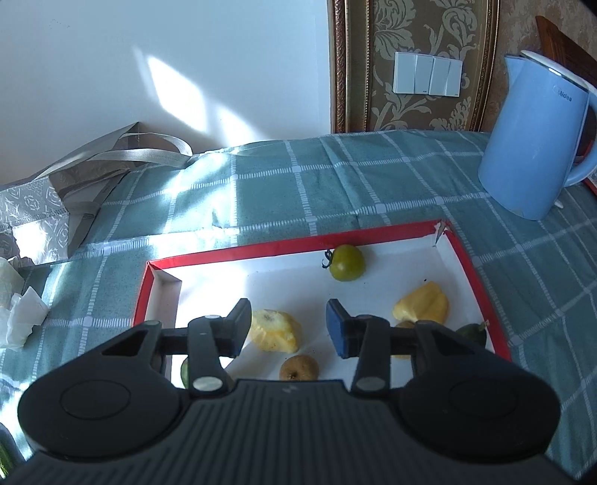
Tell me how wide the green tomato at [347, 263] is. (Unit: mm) The green tomato at [347, 263]: about 33 millimetres.
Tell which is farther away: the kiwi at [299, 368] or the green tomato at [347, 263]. Probably the green tomato.
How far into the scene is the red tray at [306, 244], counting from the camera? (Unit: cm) It's 26.7 centimetres away.
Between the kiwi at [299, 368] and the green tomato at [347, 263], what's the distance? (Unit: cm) About 10.4 centimetres, straight-line.
